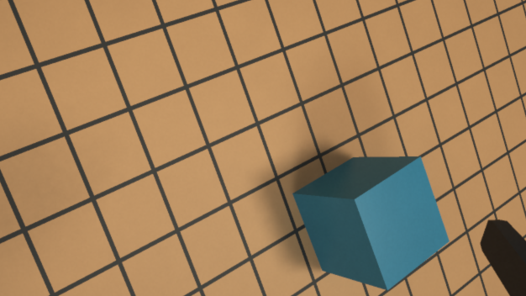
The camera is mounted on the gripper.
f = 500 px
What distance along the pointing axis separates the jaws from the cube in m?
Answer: Roughly 0.051 meters ahead of the tips.
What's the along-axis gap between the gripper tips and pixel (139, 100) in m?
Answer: Pixel (139, 100): 0.071 meters.
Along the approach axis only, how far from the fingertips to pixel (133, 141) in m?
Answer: Pixel (133, 141): 0.064 meters.
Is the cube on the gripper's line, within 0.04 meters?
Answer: No.
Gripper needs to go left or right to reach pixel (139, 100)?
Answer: Pixel (139, 100)? left.
